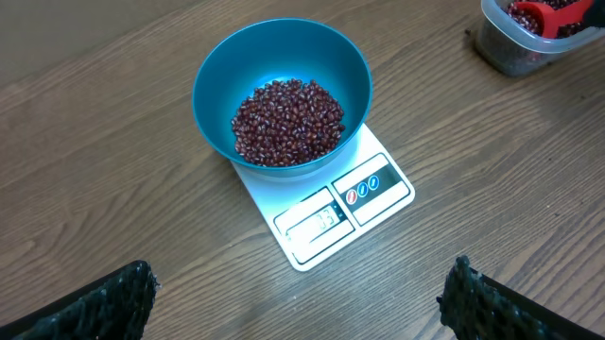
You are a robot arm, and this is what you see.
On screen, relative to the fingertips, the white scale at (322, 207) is higher.
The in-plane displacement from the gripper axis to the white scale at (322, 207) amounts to 2.0 centimeters to the right and 10.5 centimeters down.
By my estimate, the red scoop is 34.4 centimeters from the camera.
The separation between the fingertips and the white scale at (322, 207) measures 23.0 centimeters.
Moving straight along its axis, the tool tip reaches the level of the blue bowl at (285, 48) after 29.4 centimeters.
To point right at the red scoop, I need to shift 28.0 centimeters to the right and 7.6 centimeters up.
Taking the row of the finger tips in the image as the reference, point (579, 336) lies below it.
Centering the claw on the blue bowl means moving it 2.1 centimeters to the left and 4.4 centimeters up.
